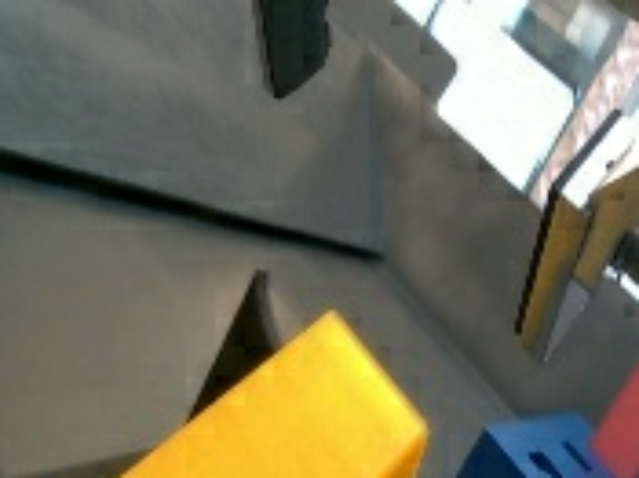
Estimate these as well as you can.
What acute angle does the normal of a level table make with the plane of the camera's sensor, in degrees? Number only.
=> 14
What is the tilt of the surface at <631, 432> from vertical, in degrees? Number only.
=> 1
